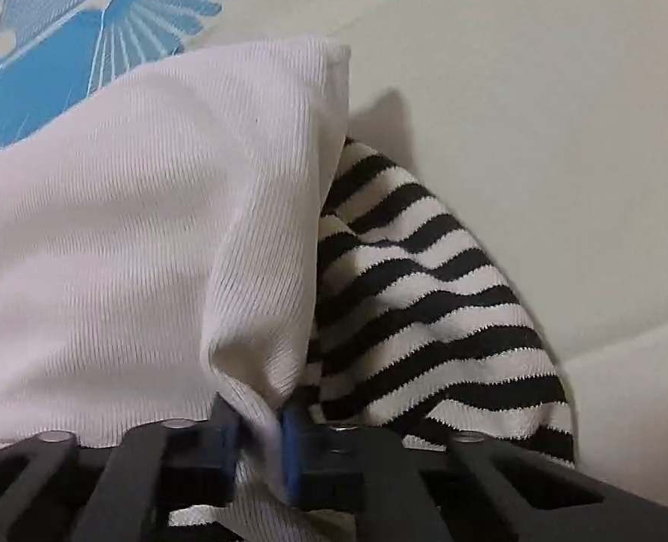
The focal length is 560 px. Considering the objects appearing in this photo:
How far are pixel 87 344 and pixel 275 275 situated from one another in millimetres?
65

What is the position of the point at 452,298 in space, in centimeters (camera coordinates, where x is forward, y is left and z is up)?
(15.7, -3.4, -0.8)

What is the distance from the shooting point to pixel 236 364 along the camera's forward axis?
0.125 metres

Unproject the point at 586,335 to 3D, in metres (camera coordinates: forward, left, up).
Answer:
(0.164, -0.080, -0.020)

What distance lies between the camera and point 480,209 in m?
0.193

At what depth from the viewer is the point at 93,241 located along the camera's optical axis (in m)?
0.158

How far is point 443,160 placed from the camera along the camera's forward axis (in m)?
0.205

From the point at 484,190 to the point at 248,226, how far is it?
0.321 ft

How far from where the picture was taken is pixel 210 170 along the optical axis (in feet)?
0.490

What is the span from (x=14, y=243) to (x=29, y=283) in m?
0.017

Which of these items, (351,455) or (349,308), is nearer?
(351,455)

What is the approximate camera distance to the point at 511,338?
0.147 m

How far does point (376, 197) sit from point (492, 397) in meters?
0.074

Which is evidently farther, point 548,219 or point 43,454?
point 548,219

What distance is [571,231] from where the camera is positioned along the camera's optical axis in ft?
0.580

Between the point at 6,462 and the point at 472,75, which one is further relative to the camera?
the point at 472,75

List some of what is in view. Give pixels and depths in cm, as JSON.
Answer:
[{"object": "small white ribbed garment", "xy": [131, 228], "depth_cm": 15.5}]

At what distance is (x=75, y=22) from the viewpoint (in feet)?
1.206
